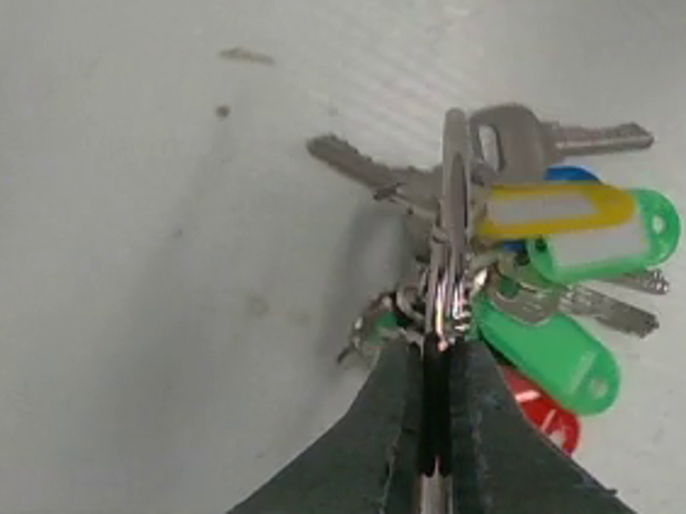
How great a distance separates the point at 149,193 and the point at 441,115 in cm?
8.3

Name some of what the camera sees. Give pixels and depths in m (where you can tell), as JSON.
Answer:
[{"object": "white bench", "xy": [35, 188], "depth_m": 0.266}, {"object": "thin silver wire keyring", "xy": [441, 288]}]

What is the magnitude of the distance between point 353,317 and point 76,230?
79 millimetres

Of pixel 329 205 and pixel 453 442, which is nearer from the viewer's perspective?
pixel 453 442

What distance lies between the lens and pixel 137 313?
0.879ft

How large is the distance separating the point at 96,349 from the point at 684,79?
0.597ft

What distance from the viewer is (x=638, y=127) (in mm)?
266

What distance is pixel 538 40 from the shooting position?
26.5 cm

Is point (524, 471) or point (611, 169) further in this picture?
point (611, 169)

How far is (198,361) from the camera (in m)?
0.269

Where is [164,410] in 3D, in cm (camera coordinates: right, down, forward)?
(-4.8, 4.2, 26.9)

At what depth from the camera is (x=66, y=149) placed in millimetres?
265

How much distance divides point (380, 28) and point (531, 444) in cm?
18.7

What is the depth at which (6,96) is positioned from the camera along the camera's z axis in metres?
0.265

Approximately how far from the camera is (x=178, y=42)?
264 mm

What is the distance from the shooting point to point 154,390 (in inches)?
10.59

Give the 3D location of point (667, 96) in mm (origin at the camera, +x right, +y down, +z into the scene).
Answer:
(94, -46, 266)

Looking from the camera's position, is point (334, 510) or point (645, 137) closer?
point (334, 510)
